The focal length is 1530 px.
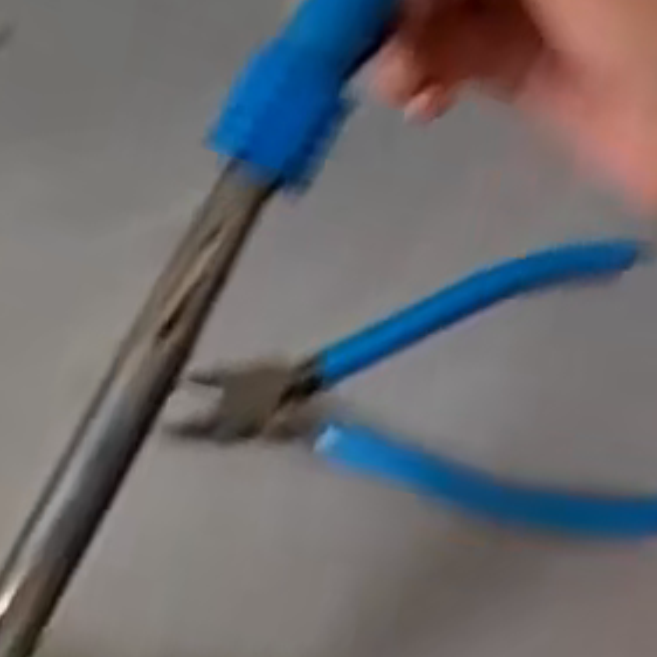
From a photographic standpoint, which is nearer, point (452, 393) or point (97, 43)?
point (452, 393)

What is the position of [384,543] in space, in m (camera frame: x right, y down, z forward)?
(0.016, 0.061, 0.435)

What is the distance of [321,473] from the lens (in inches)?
17.61

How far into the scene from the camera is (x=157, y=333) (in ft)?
1.103

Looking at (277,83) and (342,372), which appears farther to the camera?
(342,372)

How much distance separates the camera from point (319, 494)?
0.445 metres

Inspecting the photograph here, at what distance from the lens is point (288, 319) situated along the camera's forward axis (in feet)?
1.685

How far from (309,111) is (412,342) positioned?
0.488 feet

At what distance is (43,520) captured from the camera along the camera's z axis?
33.9 cm

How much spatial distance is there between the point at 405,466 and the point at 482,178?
0.332 ft

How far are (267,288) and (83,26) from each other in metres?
0.138

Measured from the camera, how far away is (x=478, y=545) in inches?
16.98

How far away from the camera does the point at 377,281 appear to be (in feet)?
1.666

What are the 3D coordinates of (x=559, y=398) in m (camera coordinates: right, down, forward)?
(0.069, 0.021, 0.458)

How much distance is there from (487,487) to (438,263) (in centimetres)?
9.5

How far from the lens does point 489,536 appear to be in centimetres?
43.3

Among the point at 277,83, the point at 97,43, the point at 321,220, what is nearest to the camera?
the point at 277,83

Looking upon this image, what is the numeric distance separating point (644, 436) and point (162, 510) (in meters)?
0.142

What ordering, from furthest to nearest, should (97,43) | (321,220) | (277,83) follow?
(97,43), (321,220), (277,83)

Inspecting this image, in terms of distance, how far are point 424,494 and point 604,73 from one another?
149 mm

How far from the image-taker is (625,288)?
47.2cm

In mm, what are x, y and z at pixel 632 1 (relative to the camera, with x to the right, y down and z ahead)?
(67, -73, 334)
